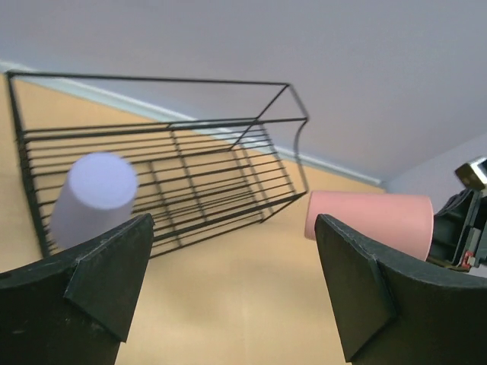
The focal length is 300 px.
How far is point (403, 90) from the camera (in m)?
0.686
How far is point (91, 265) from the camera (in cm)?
9.1
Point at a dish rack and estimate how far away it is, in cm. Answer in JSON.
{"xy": [215, 179], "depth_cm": 68.2}
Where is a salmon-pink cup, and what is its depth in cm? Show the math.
Position in the image: (394, 220)
Opposite edges: (308, 207), (432, 229)
Apparent span = √((432 − 308)² + (229 − 207)²) = 126 px
Real span ≈ 13.6 cm
Depth = focal length × real span / apparent span = 300 × 13.6 / 126 = 32.4 cm
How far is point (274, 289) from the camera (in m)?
0.631
